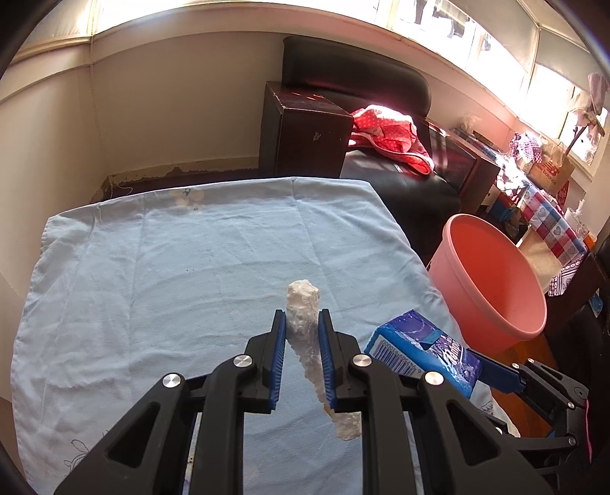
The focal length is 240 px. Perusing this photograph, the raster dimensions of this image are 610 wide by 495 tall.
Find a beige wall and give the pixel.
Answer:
(57, 152)

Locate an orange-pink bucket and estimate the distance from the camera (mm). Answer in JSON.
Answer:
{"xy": [491, 274], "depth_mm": 334}

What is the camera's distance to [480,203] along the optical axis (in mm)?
803

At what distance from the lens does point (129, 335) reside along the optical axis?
16.0 cm

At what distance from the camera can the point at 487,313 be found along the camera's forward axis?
0.19m

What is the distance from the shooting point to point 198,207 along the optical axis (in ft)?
0.91

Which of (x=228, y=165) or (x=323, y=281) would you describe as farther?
(x=228, y=165)

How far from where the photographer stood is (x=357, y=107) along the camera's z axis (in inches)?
34.60

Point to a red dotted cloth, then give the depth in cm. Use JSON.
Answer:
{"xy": [385, 129], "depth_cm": 79.2}

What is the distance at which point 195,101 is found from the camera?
892 millimetres

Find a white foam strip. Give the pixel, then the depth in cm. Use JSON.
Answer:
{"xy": [302, 304], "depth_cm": 12.3}

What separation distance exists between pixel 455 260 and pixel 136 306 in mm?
340

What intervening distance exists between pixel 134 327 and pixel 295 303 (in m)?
0.16

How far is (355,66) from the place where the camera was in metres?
0.79

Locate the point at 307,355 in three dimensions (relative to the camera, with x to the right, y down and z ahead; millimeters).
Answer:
(2, 51, 117)

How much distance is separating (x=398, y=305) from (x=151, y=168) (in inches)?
56.30

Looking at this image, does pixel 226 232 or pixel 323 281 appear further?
pixel 226 232

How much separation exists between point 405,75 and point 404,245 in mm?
1147

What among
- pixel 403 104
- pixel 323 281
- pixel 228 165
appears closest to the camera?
pixel 323 281

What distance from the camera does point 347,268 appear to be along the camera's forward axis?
0.25 meters

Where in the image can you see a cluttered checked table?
(548, 225)

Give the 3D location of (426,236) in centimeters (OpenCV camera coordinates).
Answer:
(48.7, -8.6, 83.6)

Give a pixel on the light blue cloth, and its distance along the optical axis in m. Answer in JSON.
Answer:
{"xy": [191, 274], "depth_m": 0.216}
